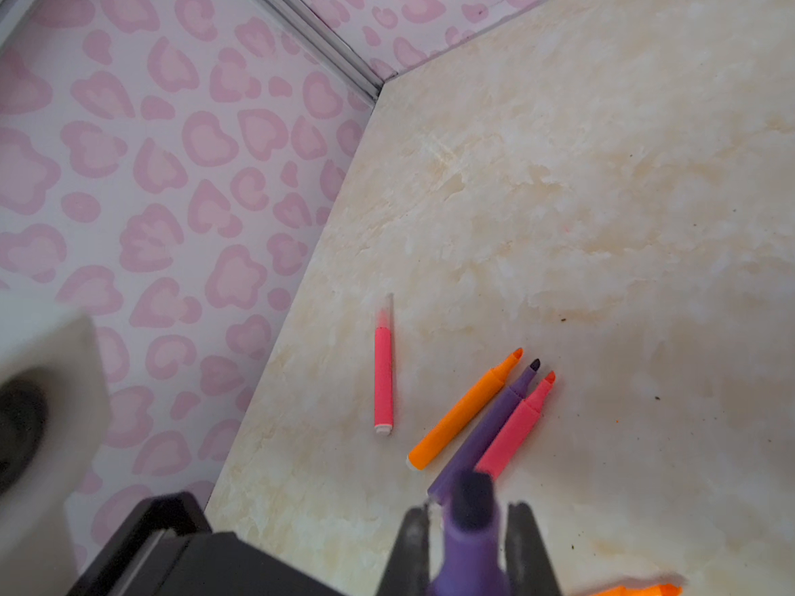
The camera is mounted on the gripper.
Prompt: Which way should the camera turn, left or right, for the pink-red pen at (519, 422) to still be visible after whatever is at the centre of the current view has left the frame?
Response: right

Prompt: If the image were flipped top to bottom before planning, on which side, left or right, would the pink-red pen at (519, 422) appear?
Response: right

